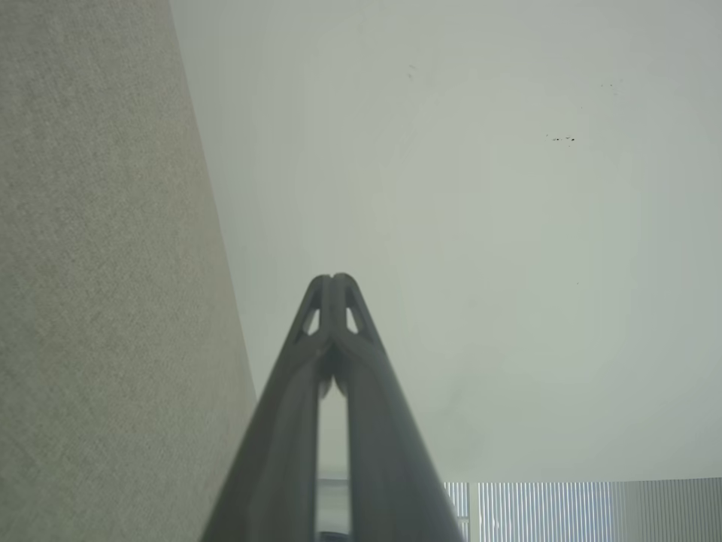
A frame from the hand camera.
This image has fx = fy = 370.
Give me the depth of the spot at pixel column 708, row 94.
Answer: Roughly 539 mm
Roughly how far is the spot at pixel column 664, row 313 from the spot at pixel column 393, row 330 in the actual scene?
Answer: Roughly 588 mm
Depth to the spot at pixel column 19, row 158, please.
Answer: Roughly 142 mm
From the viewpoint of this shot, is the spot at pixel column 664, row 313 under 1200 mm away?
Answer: Yes
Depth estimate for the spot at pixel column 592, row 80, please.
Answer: Roughly 530 mm
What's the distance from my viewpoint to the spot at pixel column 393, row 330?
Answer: Roughly 827 mm
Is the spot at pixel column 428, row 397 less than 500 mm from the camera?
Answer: No
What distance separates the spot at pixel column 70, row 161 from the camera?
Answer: Roughly 169 mm
